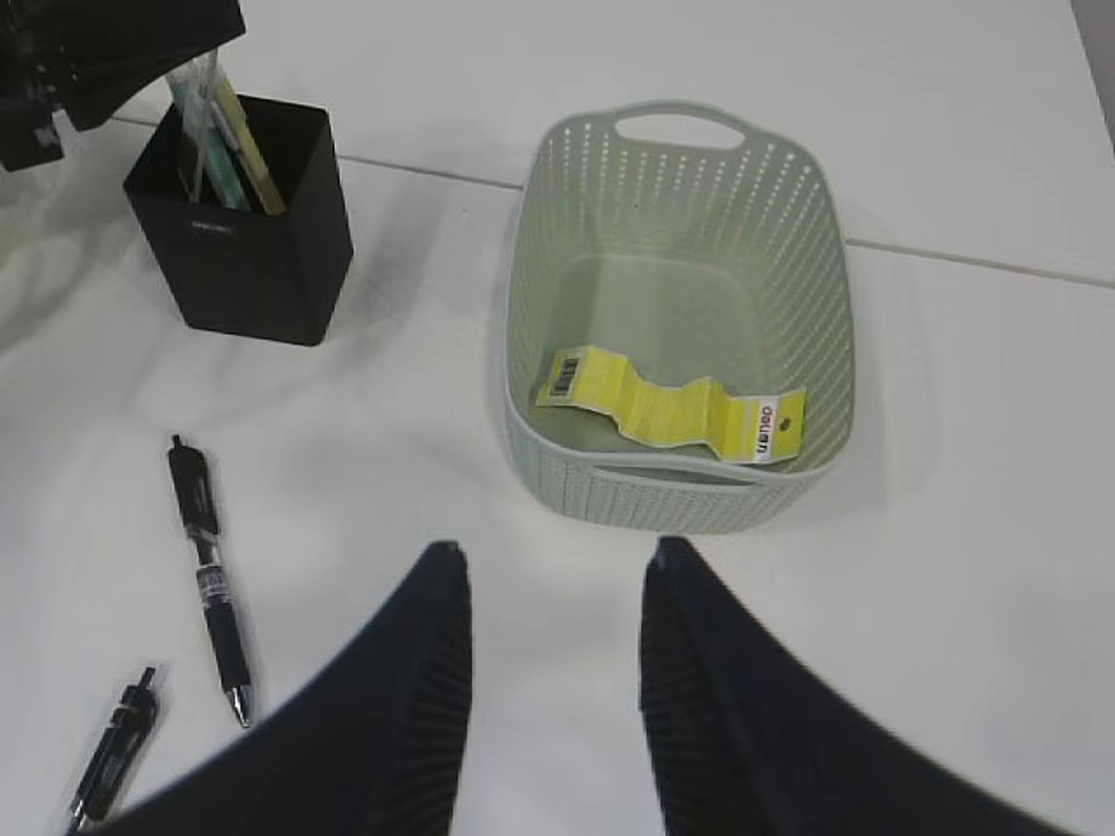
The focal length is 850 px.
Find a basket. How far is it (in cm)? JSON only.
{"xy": [687, 260], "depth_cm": 51.1}
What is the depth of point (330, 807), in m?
0.062
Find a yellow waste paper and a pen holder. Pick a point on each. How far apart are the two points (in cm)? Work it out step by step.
Yellow waste paper: pixel (750, 431), depth ≈ 43.9 cm
Pen holder: pixel (250, 274), depth ≈ 41.9 cm
Difference across the image ≈ 26.1 cm
Depth difference = 43.9 − 41.9 = 2.0 cm
Distance = √(difference across the image² + depth difference²) = √(26.1² + 2.0²) = 26.2 cm
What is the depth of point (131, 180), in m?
0.389
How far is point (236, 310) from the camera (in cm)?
44.6
